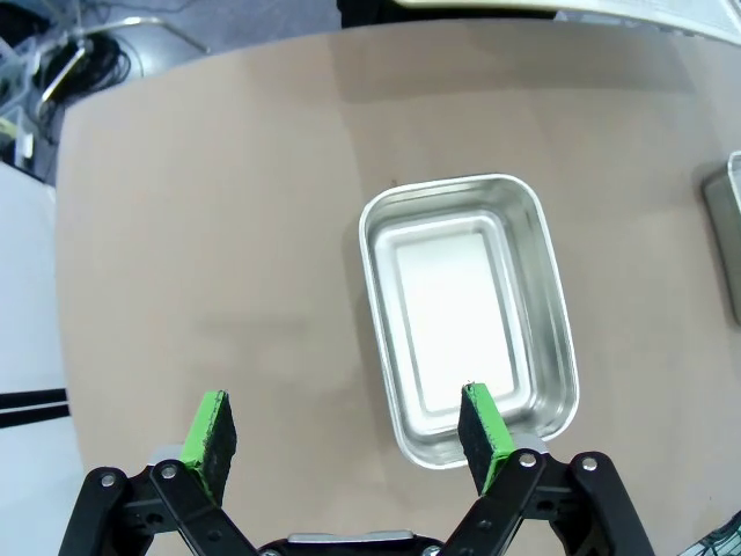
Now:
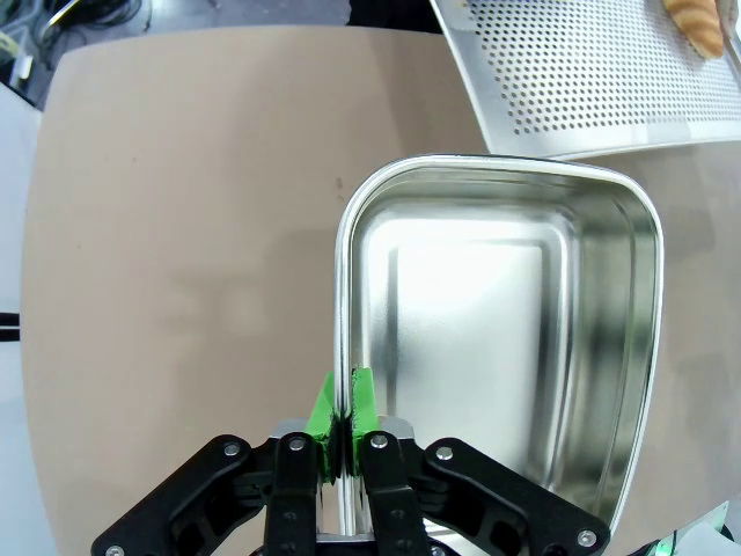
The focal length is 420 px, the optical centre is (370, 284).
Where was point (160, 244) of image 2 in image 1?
[212, 287]
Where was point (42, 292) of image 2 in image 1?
[88, 361]
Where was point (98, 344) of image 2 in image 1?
[162, 407]
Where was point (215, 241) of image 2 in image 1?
[274, 272]
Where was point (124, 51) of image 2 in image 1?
[131, 93]
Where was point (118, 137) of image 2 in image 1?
[144, 181]
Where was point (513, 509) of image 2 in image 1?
on the gripper
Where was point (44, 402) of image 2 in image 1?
hidden
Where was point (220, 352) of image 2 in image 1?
[302, 392]
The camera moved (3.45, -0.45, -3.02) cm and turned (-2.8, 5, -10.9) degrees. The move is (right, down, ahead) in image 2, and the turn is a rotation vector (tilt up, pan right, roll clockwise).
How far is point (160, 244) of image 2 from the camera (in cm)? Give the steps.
Match in image 1: (212, 287)
Lens distortion: too large to triangulate
Depth by eye ≈ 33.0 cm
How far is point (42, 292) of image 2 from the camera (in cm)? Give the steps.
Match in image 1: (88, 361)
Lens distortion: too large to triangulate
Depth by eye ≈ 31.1 cm
